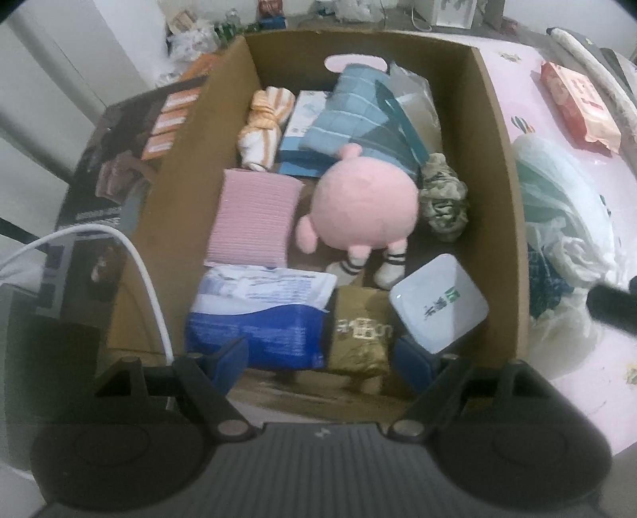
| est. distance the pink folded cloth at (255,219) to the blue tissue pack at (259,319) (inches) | 4.1 |
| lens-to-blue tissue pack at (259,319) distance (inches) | 9.5 |
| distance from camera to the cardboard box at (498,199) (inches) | 7.9 |
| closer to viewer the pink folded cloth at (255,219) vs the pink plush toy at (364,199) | pink plush toy |
